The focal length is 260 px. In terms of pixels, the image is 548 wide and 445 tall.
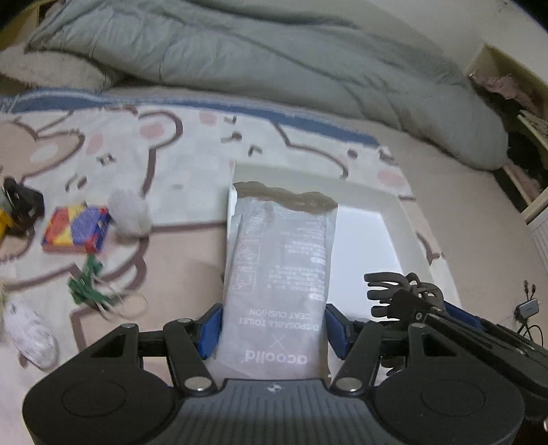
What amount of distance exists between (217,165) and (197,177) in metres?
0.043

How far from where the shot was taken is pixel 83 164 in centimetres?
30.7

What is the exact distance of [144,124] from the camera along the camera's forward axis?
1.202ft

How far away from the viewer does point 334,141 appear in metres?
0.504

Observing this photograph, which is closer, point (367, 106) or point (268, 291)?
point (268, 291)

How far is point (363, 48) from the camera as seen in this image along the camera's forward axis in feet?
2.199

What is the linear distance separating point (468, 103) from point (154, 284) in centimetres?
127.2

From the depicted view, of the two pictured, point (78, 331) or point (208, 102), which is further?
point (208, 102)

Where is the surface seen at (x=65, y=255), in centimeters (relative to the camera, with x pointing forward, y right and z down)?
(23.2, -25.1, 0.5)

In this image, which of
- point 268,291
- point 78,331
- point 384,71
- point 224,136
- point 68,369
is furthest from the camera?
point 384,71

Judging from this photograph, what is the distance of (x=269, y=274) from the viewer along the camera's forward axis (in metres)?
0.137

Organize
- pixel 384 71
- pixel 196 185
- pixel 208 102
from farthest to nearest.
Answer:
pixel 384 71 > pixel 208 102 > pixel 196 185

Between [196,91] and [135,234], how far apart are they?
0.459m

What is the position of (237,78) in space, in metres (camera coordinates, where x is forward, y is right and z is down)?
(0.510, -0.088, -0.417)

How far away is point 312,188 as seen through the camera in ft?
1.207

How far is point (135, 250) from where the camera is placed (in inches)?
10.42

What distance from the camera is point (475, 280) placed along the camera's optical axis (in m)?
0.432

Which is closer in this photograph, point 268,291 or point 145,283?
point 268,291

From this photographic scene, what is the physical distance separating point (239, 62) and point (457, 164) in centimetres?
83.8

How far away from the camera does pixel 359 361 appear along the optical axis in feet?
0.236

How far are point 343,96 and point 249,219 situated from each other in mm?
634

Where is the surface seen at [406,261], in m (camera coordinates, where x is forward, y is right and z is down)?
(0.361, 0.206, 0.016)
